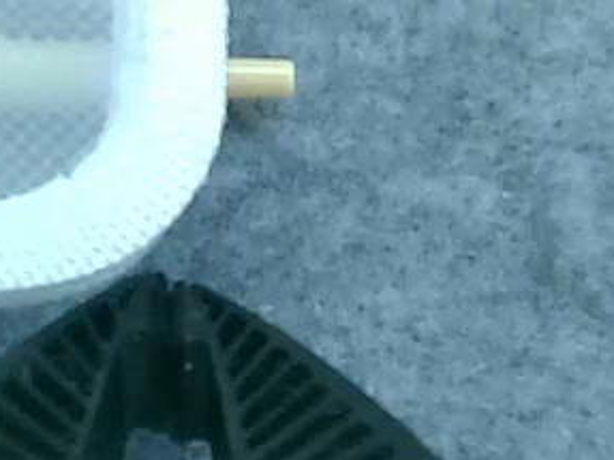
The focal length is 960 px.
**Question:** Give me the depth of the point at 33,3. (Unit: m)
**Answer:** 0.125m.

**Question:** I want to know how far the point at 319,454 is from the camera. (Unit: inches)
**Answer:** 3.9in.

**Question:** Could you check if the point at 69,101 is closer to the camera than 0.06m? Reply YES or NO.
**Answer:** NO.

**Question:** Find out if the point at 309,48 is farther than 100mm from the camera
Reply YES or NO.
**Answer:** YES.

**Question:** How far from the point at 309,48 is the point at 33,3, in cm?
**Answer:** 4.0cm.

